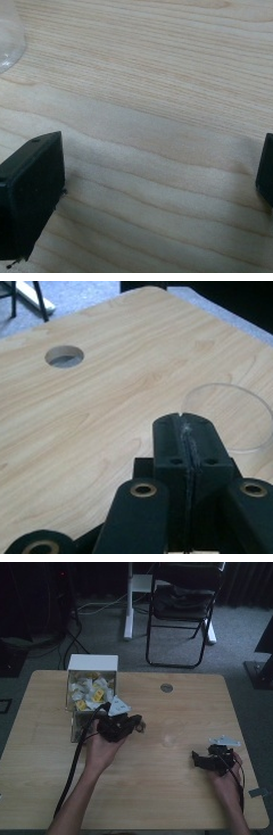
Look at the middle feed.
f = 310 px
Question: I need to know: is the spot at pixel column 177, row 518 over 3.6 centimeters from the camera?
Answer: Yep

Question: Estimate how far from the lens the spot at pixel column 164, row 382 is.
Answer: 39.4 centimeters

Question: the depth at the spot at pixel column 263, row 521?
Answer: 6.1 centimeters

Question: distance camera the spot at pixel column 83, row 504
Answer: 27.4 centimeters

